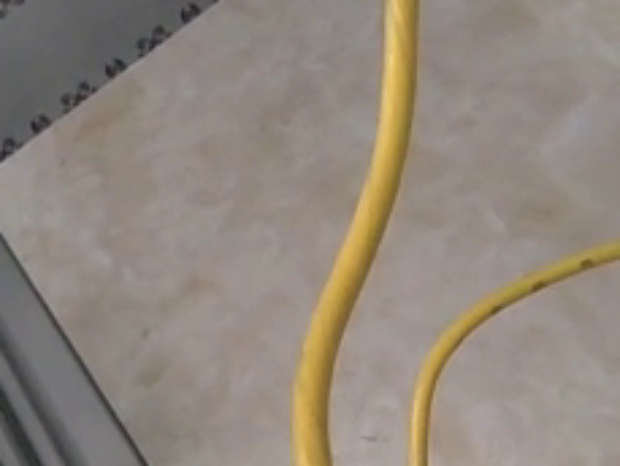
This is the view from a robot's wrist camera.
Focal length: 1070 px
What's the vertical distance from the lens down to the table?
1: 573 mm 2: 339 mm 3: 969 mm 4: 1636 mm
2: 339 mm
